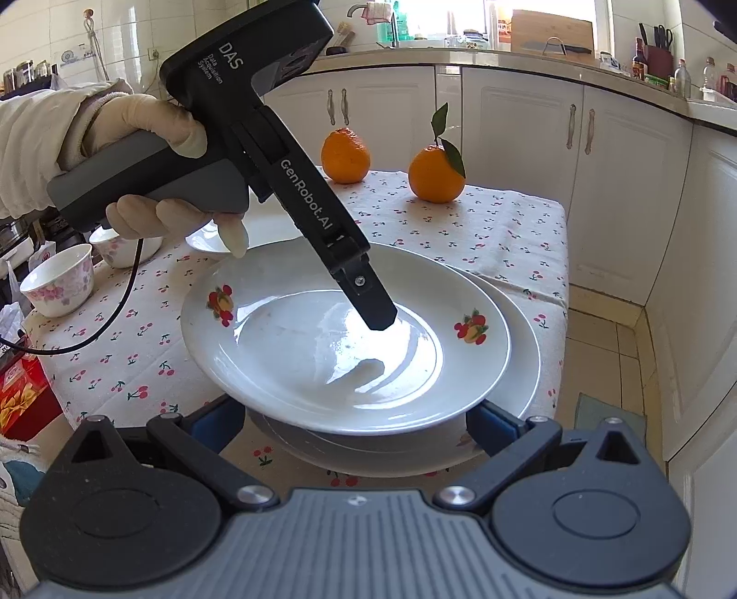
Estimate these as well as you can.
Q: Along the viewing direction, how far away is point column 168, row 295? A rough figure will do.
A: 31 centimetres
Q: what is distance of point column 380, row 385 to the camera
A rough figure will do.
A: 15 centimetres
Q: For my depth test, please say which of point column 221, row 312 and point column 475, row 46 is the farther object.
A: Point column 475, row 46
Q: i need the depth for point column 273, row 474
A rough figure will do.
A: 17 centimetres
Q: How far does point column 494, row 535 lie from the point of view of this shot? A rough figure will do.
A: 5 centimetres
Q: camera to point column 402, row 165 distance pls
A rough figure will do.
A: 114 centimetres
